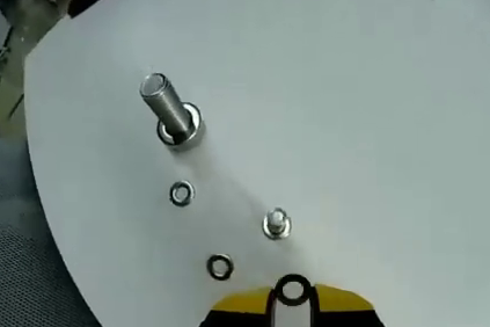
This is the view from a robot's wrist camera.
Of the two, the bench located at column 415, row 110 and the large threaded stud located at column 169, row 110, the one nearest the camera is the large threaded stud.
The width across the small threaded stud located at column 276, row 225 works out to 0.020m.
